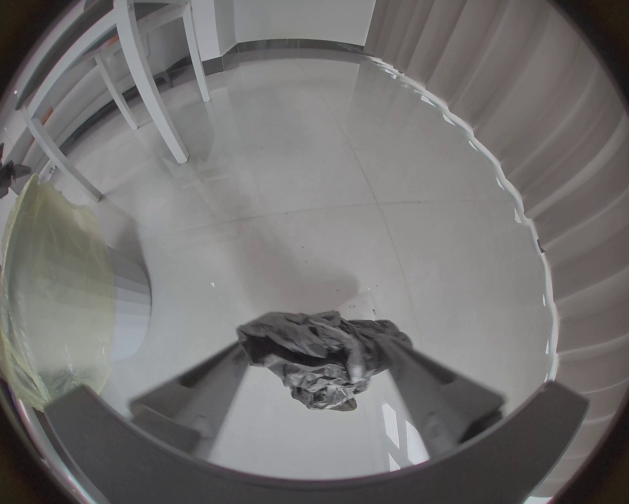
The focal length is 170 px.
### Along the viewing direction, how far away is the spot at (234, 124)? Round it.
15in.

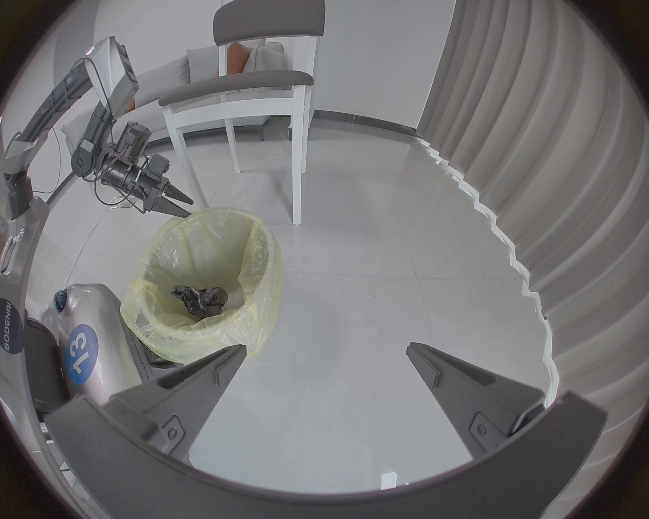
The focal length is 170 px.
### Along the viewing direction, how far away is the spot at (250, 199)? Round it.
26in.

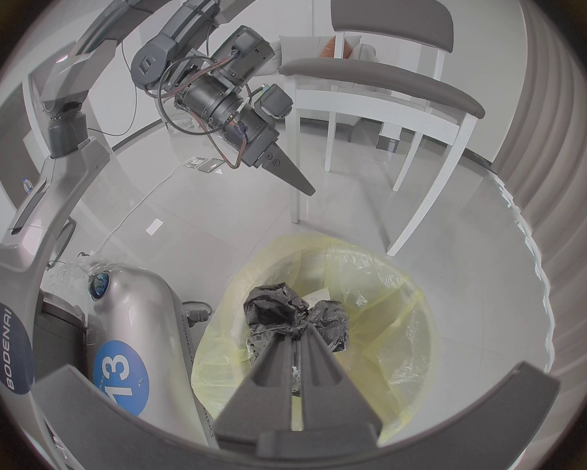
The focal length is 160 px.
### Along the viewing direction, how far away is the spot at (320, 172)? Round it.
30in.

